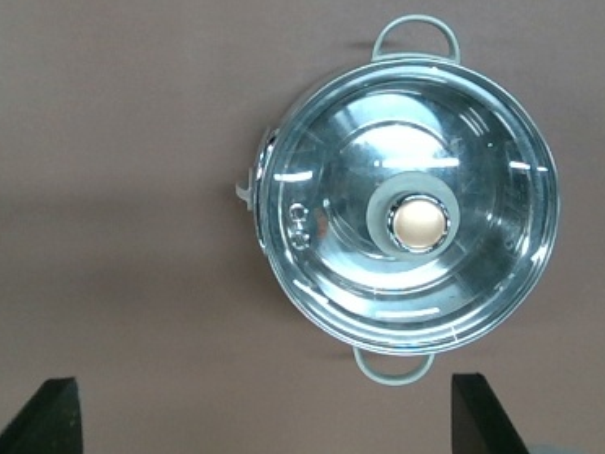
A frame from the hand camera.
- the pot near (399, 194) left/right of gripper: Right.
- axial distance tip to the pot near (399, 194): 30.7 cm.
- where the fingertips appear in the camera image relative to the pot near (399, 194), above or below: Below.
